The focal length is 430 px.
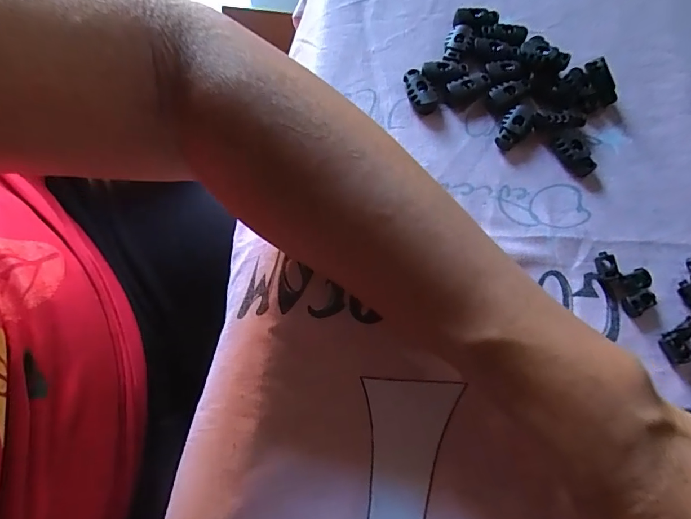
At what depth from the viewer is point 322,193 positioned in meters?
0.156

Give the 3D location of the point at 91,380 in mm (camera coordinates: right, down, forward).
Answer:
(-126, 60, 214)

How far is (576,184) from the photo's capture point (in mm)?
248

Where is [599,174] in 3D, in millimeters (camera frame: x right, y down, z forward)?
(147, -49, 251)

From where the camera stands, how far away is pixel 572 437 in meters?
0.147

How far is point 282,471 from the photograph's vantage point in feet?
0.616

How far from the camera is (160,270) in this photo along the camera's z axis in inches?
11.12

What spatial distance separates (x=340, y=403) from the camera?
0.651 feet

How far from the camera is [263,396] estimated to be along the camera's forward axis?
20.1 centimetres

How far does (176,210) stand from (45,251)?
0.085m

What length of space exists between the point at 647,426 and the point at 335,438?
0.119m

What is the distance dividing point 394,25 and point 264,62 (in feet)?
0.544

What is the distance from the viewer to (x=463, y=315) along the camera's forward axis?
0.152m

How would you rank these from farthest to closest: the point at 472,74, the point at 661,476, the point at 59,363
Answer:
the point at 472,74, the point at 59,363, the point at 661,476

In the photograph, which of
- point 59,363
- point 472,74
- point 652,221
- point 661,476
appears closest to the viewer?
point 661,476

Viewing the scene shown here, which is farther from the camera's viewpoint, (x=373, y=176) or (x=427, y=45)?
(x=427, y=45)

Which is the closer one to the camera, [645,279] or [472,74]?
[645,279]

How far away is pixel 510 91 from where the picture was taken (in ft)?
0.862

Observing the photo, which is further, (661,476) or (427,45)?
(427,45)

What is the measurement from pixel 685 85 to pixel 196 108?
11.87 inches

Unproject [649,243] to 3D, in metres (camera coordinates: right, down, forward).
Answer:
(0.166, -0.009, 0.237)

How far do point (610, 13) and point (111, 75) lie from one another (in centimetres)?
32.0
